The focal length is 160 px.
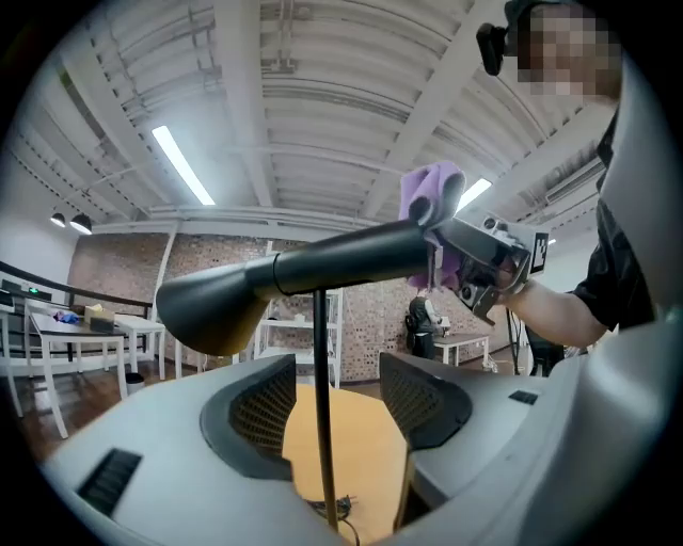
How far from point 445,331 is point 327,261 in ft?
9.63

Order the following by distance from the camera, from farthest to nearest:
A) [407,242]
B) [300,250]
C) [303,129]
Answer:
[303,129] > [300,250] > [407,242]

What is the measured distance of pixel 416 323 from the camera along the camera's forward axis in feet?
6.86

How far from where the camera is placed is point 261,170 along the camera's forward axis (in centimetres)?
154.3

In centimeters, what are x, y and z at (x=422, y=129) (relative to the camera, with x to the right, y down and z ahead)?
(75.9, -130.7, 109.9)

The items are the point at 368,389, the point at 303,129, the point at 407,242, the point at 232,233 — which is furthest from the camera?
the point at 232,233

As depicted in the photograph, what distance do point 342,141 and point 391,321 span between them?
2642 mm

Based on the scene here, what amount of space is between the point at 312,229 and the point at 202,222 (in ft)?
6.76

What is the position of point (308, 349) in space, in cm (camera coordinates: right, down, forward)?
(-44.4, 113.9, 219.4)

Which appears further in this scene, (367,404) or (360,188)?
(360,188)

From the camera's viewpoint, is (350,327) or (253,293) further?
(350,327)

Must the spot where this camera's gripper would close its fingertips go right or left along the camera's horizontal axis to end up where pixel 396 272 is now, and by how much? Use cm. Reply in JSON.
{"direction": "right", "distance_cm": 3.5}

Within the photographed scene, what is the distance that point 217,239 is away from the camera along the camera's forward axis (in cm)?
236.4

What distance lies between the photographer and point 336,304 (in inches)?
95.35

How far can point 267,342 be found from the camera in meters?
2.09

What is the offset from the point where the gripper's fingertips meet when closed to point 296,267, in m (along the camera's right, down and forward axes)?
(-0.044, -0.057, 0.023)

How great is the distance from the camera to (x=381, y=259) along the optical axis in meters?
0.12

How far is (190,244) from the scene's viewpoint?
2.22 m

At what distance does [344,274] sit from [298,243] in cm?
261.8

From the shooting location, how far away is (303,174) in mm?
2007

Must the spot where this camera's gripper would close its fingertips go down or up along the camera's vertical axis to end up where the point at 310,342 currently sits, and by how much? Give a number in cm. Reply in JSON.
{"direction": "down", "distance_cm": 100.3}

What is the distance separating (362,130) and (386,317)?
259.2 cm

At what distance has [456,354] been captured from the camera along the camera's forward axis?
2.49m

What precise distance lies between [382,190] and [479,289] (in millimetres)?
2060

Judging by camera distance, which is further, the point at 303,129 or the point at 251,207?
the point at 251,207

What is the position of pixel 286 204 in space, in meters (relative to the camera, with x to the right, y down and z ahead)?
(-0.917, -1.166, 2.606)

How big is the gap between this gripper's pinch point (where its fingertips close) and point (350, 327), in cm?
244.5
